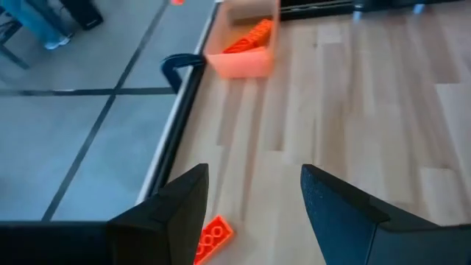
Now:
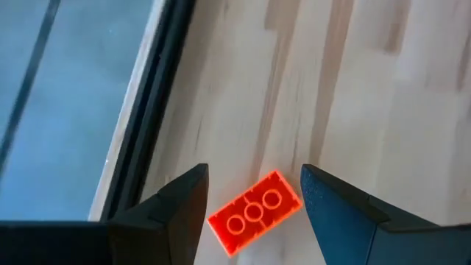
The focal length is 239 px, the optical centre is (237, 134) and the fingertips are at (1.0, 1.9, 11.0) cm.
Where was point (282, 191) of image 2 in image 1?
[223, 226]
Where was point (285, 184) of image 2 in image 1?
[224, 223]
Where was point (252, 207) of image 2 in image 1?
[207, 237]
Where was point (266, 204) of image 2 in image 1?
[214, 234]
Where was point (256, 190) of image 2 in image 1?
[209, 227]
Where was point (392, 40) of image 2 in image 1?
[279, 144]
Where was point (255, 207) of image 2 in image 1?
[208, 237]
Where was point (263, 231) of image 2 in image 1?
[211, 250]
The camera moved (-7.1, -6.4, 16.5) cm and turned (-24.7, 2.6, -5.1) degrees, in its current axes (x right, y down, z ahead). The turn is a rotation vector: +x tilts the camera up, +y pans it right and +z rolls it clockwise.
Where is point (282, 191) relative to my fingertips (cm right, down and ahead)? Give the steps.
In image 1: (223, 226)
Lens distortion: small
With the camera's turn undone = (223, 226) rotated by (24.7, -2.6, 5.1) degrees = (210, 117)
Shift in y = 117 − 191 = -74 px
Pixels from centre = 117 − 134 = -17 px
Depth = (focal length × move down − pixels from centre × move ahead) ÷ shift = (239 × (-6.4) − (-17) × 16.5) ÷ (-74) = (-1529.6 − (-280.5)) ÷ (-74) = -1249.1 ÷ (-74) = 16.9 cm
Right of the camera = (x − centre x) × depth ÷ focal length = (282 − 237) × 16.9 ÷ 239 = 3.2 cm
Down from the camera = (y − centre y) × depth ÷ focal length = (191 − 134) × 16.9 ÷ 239 = 4.0 cm
From the fingertips = (right, down, depth) − fingertips = (3.2, 4.0, 16.9) − (1.0, 1.9, 11.0) = (2.2, 2.1, 5.9) cm
Would closing now pinch that exact spot? no
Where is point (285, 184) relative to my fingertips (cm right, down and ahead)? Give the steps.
In image 1: (224, 223)
Lens distortion: small
With the camera's turn undone = (224, 223) rotated by (24.7, -2.6, 5.1) degrees = (211, 114)
Shift in x = 211 − 285 = -74 px
Pixels from centre = 211 − 237 = -26 px
Depth = (focal length × move right − pixels from centre × move ahead) ÷ shift = (239 × (-7.1) − (-26) × 16.5) ÷ (-74) = (-1696.9 − (-429)) ÷ (-74) = -1267.9 ÷ (-74) = 17.1 cm
Right of the camera = (x − centre x) × depth ÷ focal length = (285 − 237) × 17.1 ÷ 239 = 3.4 cm
Down from the camera = (y − centre y) × depth ÷ focal length = (184 − 134) × 17.1 ÷ 239 = 3.6 cm
From the fingertips = (right, down, depth) − fingertips = (3.4, 3.6, 17.1) − (1.0, 1.9, 11.0) = (2.4, 1.7, 6.1) cm
Would closing now pinch that exact spot? no
